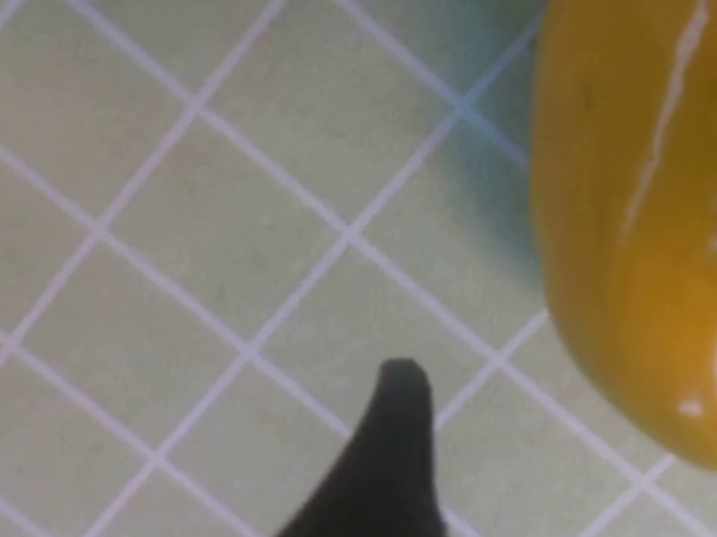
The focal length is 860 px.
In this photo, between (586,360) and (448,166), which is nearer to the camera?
(586,360)

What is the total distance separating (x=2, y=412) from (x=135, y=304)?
2.06 inches

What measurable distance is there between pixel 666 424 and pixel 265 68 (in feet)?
0.41

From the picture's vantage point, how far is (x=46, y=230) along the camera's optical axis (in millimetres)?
232

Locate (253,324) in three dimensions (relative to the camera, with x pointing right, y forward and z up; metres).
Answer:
(-0.028, 0.231, -0.015)

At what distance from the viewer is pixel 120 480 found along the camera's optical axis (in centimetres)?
24.7

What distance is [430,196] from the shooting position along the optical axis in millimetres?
217

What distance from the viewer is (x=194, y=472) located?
0.24 m

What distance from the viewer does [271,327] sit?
9.09 inches

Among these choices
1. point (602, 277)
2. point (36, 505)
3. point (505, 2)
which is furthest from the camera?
point (36, 505)

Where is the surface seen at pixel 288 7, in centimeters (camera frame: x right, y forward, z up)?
(-1.7, 21.0, 6.3)

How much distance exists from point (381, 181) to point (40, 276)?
96 millimetres

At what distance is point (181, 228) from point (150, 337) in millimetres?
32

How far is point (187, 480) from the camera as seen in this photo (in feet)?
0.80

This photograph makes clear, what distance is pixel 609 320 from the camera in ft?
0.53

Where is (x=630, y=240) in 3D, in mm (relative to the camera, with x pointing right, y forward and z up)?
(50, 157, 5)

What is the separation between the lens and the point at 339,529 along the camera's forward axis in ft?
0.24

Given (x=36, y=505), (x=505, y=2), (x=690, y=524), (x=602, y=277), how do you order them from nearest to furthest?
(x=602, y=277) < (x=505, y=2) < (x=690, y=524) < (x=36, y=505)

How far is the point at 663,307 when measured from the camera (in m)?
0.16

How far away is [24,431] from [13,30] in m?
0.11

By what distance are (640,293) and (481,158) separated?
2.63 inches

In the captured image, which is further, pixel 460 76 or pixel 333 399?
pixel 333 399
